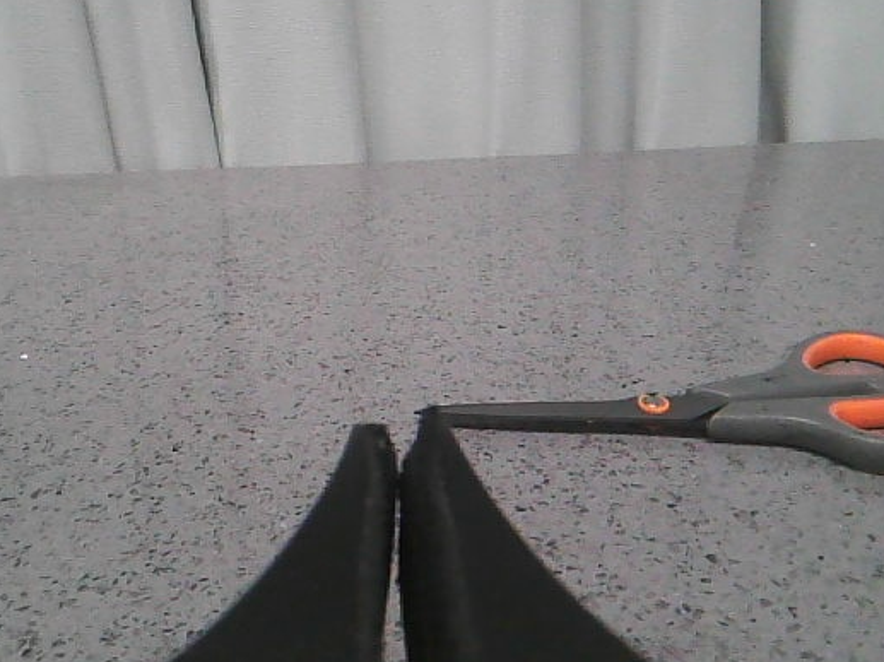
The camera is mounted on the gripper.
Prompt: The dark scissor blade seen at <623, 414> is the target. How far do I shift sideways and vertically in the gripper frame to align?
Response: Right by 0.078 meters and down by 0.083 meters.

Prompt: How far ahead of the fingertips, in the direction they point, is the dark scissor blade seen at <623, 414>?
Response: 0.150 meters.

